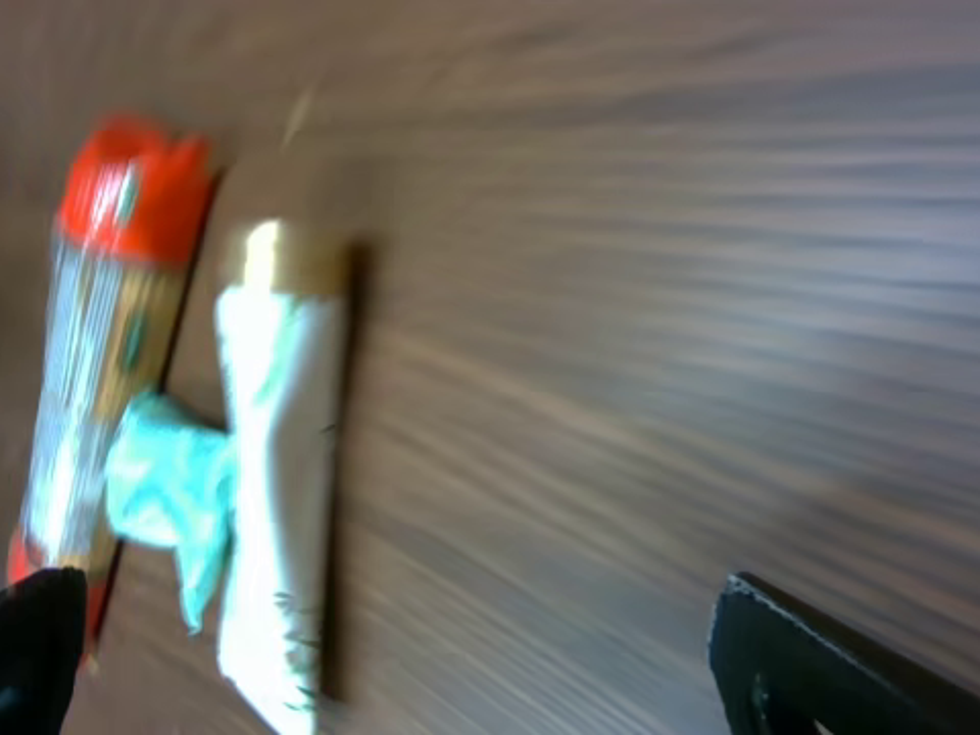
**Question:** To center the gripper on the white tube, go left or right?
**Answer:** Left for the white tube.

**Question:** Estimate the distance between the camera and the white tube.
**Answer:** Roughly 251 millimetres from the viewpoint.

